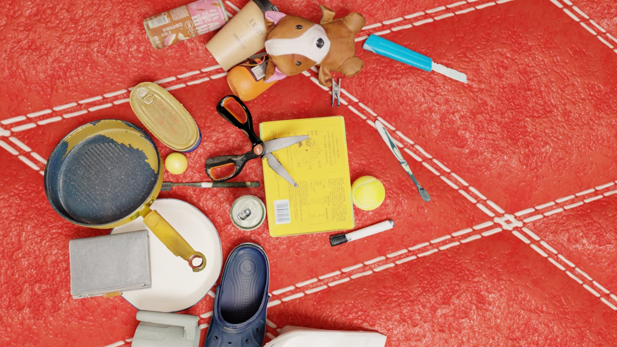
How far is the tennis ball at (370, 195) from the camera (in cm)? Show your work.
Opposite edges: (368, 175), (368, 210)
True size ≈ 6.7 cm
Size in pixels = 210 − 175 = 35 px
Focal length ≈ 440 px
Depth = focal length × true size / size in pixels = 440 × 6.7 / 35 = 84.2 cm
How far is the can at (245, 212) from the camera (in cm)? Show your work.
Opposite edges: (230, 212), (265, 212)
True size ≈ 6.3 cm
Size in pixels = 265 − 230 = 35 px
Depth = focal length × true size / size in pixels = 440 × 6.3 / 35 = 79.2 cm
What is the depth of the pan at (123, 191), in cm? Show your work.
Opposite edges: (45, 193), (206, 257)
True size ≈ 29.1 cm
Size in pixels = √((206 − 45)² + (257 − 193)²) = 173 px
Depth = focal length × true size / size in pixels = 440 × 29.1 / 173 = 74.0 cm
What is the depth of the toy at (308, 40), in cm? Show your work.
Opposite edges: (265, 22), (365, 22)
True size ≈ 17.8 cm
Size in pixels = 365 − 265 = 100 px
Depth = focal length × true size / size in pixels = 440 × 17.8 / 100 = 78.3 cm
